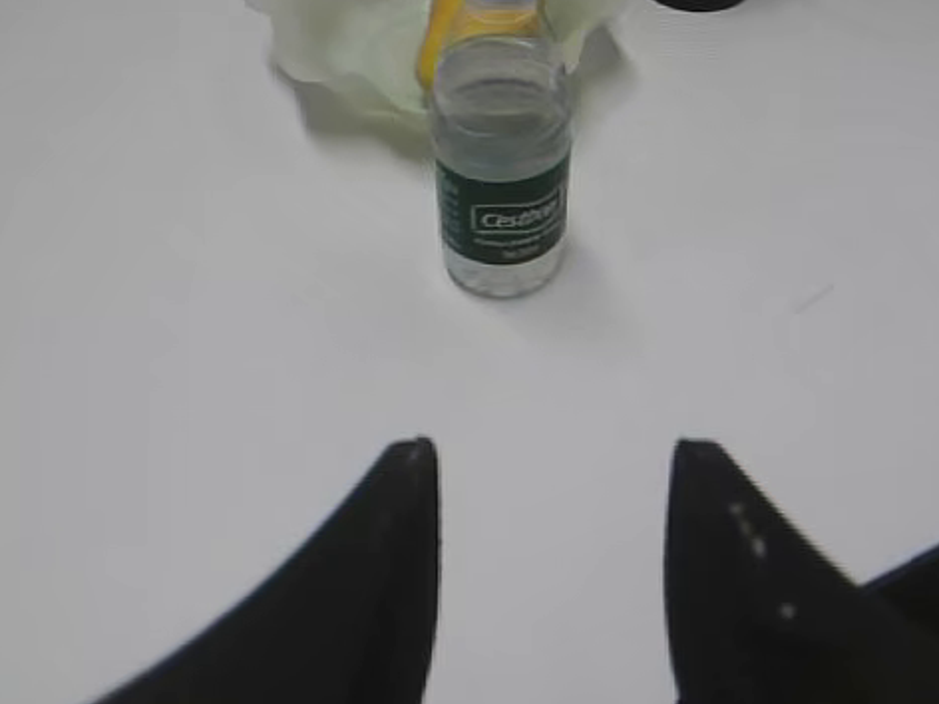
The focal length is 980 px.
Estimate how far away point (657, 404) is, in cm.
42.2
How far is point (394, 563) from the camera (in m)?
0.091
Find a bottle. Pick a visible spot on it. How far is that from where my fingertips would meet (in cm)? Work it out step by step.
Where the fingertips would meet: pixel (548, 507), depth: about 12.0 cm
Bottle: pixel (500, 86), depth: about 38.2 cm
Forward = object depth - fingertip depth = 38.2 - 12.0 = 26.2 cm
Right of the fingertips: about -1.4 cm
Down from the fingertips: about -9.5 cm
Straight-line distance = sqrt(forward^2 + right^2 + down^2) = sqrt(26.2^2 + (-1.4)^2 + (-9.5)^2) = 27.9 cm
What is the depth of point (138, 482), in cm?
39.4
